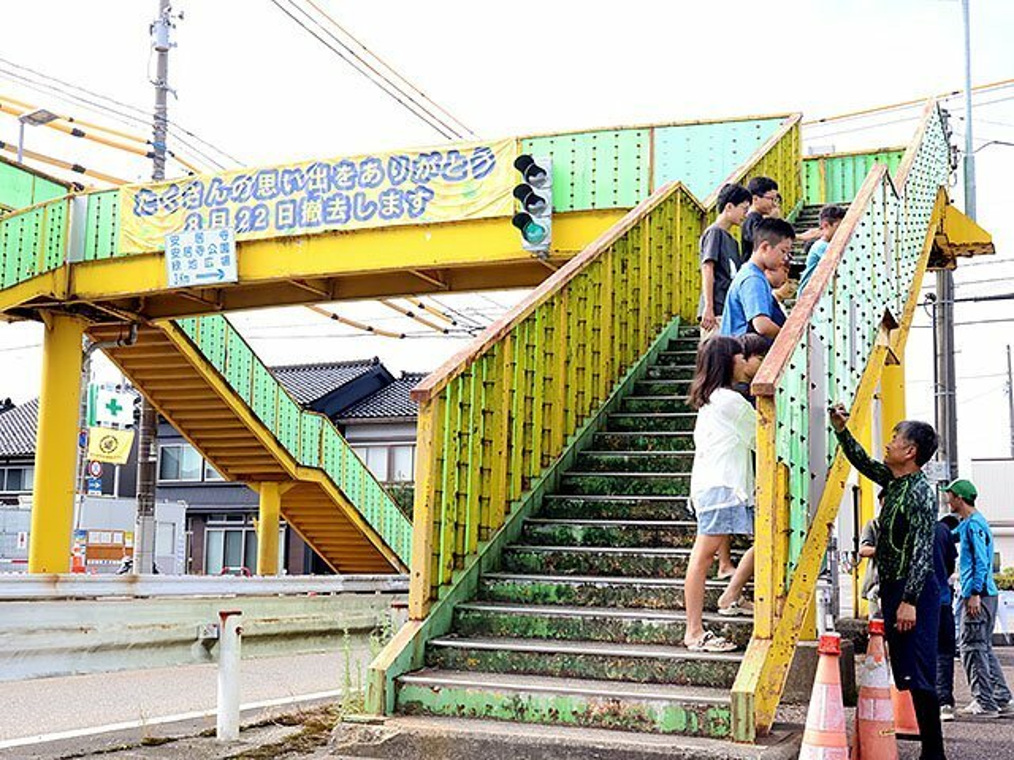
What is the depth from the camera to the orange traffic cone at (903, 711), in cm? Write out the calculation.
Edges: (903, 690), (907, 737)
Actual size across the view ≈ 30.5 cm
Size in pixels = √((907 − 903)² + (737 − 690)²) = 47 px
Focal length ≈ 1180 px
Depth = focal length × actual size / size in pixels = 1180 × 30.5 / 47 = 765.7 cm
